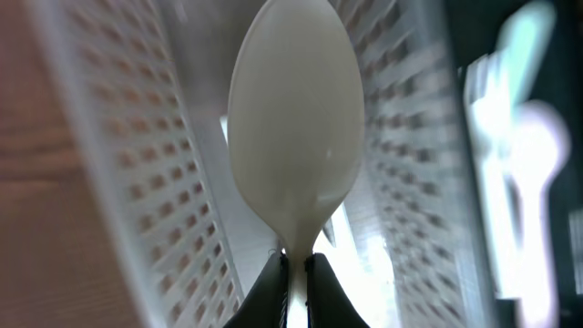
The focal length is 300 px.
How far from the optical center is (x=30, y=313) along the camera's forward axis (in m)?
0.20

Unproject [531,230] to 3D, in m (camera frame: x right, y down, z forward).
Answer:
(0.161, 0.044, 0.198)

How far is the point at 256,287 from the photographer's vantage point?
69mm

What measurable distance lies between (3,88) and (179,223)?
0.491ft

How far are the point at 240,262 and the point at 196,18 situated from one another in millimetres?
159

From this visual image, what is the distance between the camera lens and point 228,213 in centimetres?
19.7

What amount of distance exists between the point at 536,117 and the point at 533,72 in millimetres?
28

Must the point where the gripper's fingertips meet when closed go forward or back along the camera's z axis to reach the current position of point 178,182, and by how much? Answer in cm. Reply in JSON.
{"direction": "forward", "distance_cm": 6.1}

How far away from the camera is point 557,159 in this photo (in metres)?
0.19

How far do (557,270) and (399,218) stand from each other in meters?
0.12

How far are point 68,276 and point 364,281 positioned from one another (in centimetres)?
20.4

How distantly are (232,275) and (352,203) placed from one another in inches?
3.72

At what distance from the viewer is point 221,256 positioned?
7.61 inches

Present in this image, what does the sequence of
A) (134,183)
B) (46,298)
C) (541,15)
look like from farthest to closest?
(46,298) > (541,15) > (134,183)

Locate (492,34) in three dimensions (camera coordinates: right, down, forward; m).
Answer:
(0.122, -0.080, 0.179)

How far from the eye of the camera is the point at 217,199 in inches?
7.68

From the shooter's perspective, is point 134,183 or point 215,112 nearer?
point 134,183

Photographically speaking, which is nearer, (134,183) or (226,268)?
(134,183)

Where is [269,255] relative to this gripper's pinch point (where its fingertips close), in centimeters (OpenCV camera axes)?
(-1.6, 2.8, 10.6)

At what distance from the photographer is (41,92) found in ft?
0.60

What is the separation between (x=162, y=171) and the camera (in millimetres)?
143

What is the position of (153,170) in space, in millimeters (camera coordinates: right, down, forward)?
(-64, 3, 135)

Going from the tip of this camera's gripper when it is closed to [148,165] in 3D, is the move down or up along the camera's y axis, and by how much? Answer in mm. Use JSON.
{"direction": "up", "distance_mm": 33}

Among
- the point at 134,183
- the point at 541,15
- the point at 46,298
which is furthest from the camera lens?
the point at 46,298

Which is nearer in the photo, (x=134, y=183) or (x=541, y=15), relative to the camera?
(x=134, y=183)

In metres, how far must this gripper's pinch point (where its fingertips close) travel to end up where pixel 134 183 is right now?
0.07

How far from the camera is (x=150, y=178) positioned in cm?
13.1
